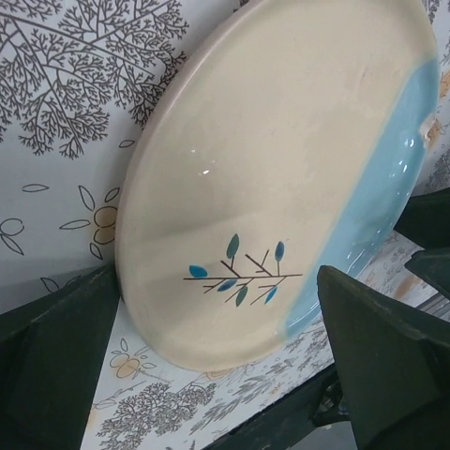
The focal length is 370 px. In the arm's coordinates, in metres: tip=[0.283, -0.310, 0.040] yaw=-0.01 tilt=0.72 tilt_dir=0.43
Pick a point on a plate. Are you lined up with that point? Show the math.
Plate: pixel (275, 168)
Where the gripper would land if lowered vertically: (192, 251)
Gap right in the image ≈ 0.045 m
Gap up in the image ≈ 0.028 m
Image right, in the arm's axes = (cos(yaw), sin(yaw)) = (cos(-0.01), sin(-0.01)) = (1.000, -0.010)
Image up, in the arm's axes = (-sin(yaw), cos(yaw)) = (0.010, 1.000)
Move = gap right * image right + gap up * image up = 0.045 * (1.000, -0.010) + 0.028 * (0.010, 1.000) = (0.045, 0.028) m
Goal = tip + move = (0.283, -0.310) + (0.045, 0.028) = (0.328, -0.282) m
Distance to move = sqrt(0.045^2 + 0.028^2) = 0.053 m
Lined up (within 0.02 m)? 0.053 >= 0.02, so no
